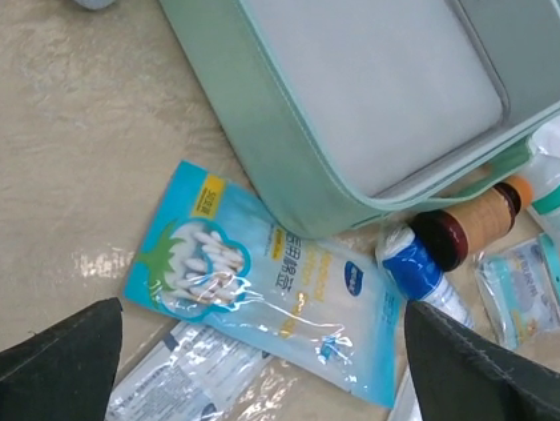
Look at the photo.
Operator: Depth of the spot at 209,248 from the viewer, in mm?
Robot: 296 mm
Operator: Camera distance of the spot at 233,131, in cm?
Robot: 32.3 cm
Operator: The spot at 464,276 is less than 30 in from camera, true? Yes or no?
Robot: yes
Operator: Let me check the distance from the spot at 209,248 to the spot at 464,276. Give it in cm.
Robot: 20.5 cm
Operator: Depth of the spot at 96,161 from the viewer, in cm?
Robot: 29.7 cm
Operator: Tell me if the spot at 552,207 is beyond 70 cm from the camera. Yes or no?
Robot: no
